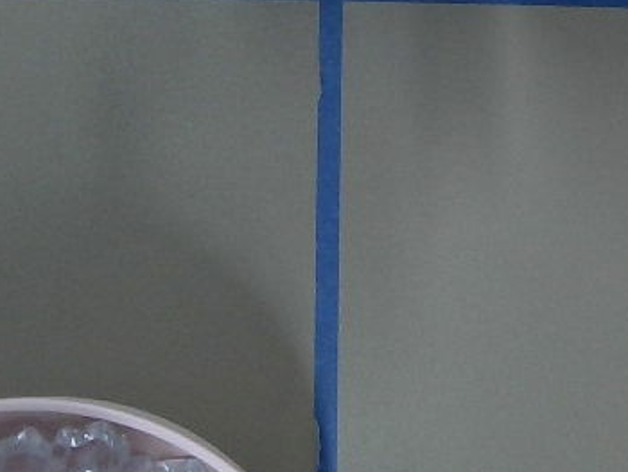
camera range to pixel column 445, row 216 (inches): 13.9
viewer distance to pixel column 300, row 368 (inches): 13.8
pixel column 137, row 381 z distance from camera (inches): 13.7
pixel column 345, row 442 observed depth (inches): 13.9
